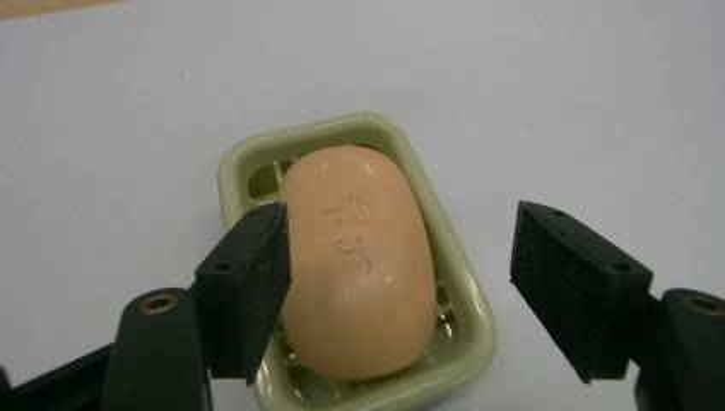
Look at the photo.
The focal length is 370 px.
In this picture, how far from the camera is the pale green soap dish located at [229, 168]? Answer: 156 millimetres
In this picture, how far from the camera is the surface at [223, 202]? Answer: 149 millimetres
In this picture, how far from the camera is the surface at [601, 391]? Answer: 149 millimetres
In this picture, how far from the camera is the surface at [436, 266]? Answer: 148 millimetres
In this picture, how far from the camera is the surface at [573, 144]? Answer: 210 millimetres
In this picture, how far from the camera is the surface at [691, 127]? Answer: 219 millimetres
